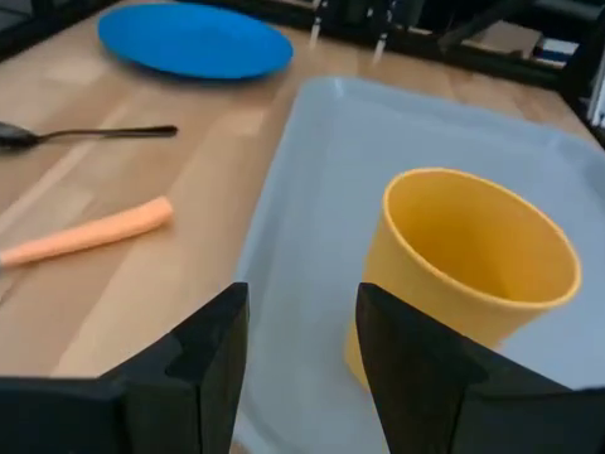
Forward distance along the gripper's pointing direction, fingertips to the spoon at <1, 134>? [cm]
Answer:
22 cm forward.
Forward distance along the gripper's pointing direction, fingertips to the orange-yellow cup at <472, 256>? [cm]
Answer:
9 cm forward.
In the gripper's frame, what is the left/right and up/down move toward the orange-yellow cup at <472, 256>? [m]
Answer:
Move 0.09 m right and 0.03 m down.
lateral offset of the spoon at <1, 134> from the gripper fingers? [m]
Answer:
Roughly 0.21 m left for the spoon at <1, 134>.
